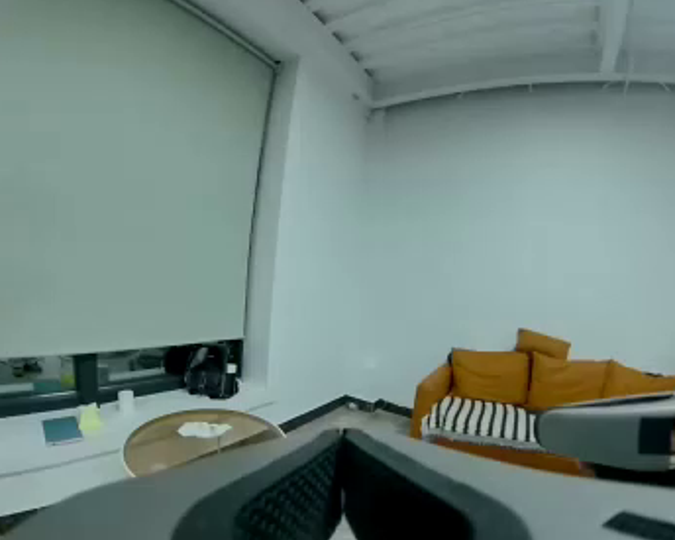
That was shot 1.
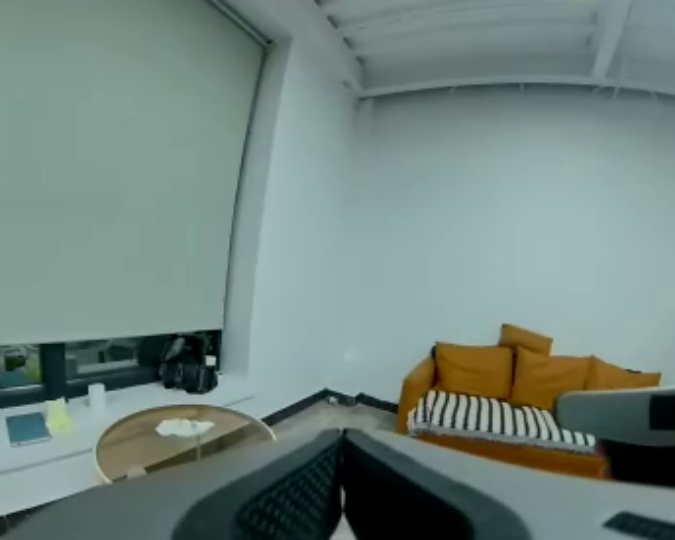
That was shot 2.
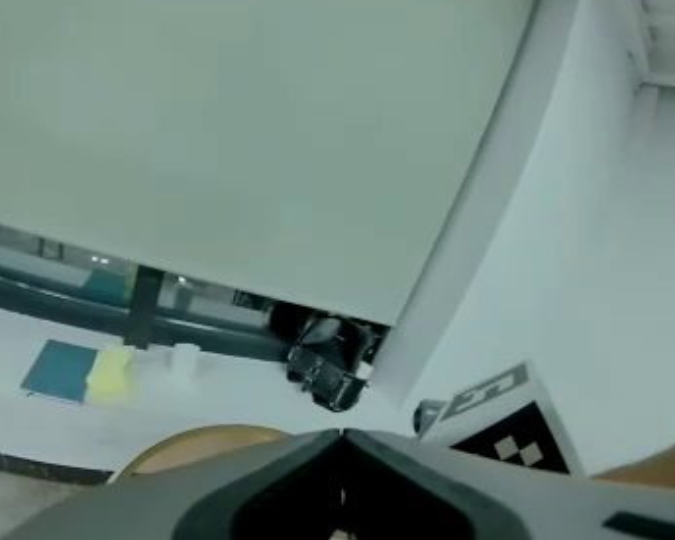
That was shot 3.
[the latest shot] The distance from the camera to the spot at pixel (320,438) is 0.10 m.
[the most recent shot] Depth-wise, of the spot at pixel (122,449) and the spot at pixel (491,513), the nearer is the spot at pixel (491,513).
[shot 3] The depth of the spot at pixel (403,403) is 1.06 m.
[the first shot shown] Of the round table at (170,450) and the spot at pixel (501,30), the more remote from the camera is the spot at pixel (501,30).
